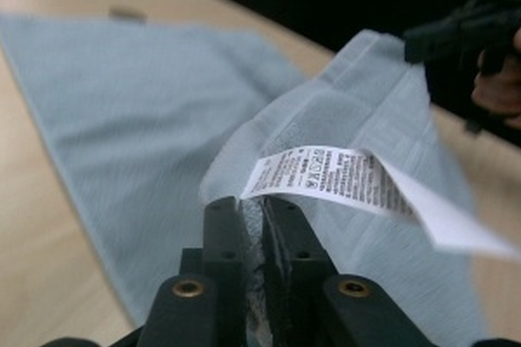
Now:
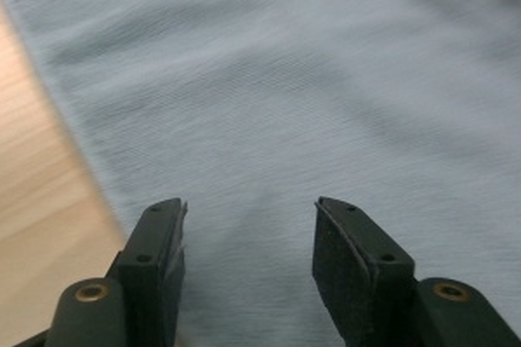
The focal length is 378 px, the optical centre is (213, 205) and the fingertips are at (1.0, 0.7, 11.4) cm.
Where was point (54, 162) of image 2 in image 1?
[56, 206]
